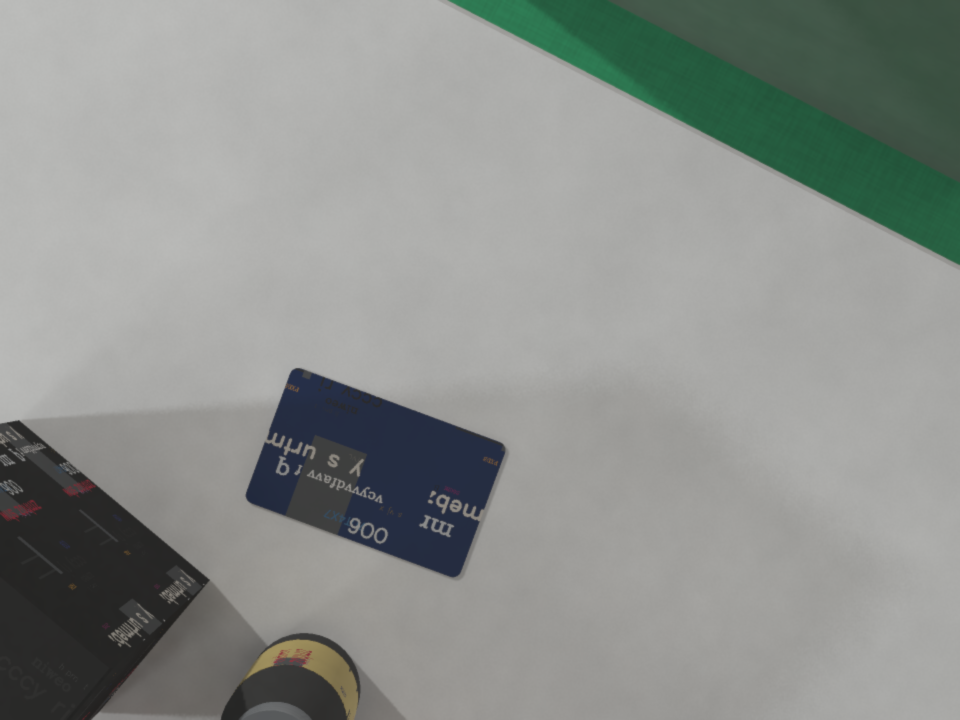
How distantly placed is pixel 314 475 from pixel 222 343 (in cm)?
6.0

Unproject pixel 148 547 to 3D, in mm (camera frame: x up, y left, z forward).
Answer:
(-68, 119, 633)

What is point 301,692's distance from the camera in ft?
1.892

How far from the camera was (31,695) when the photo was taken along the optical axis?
1.592ft

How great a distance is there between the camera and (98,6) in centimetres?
65.7

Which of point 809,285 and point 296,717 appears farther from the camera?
point 809,285

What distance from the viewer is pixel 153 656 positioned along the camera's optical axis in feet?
2.168

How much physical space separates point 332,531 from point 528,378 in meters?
0.093

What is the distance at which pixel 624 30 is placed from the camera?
151.3 centimetres

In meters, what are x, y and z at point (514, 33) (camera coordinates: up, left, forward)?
(0.281, -0.030, 1.513)

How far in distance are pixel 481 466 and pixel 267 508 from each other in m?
0.082

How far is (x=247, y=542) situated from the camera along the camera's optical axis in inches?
25.99

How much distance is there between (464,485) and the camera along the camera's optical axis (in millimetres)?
659

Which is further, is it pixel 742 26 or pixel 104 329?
pixel 742 26

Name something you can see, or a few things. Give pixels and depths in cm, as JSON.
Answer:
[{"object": "card", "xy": [375, 472], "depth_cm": 65.9}]

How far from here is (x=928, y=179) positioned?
1515 mm

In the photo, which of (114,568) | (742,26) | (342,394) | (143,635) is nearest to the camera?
(143,635)

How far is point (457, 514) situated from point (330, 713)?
10.7 cm
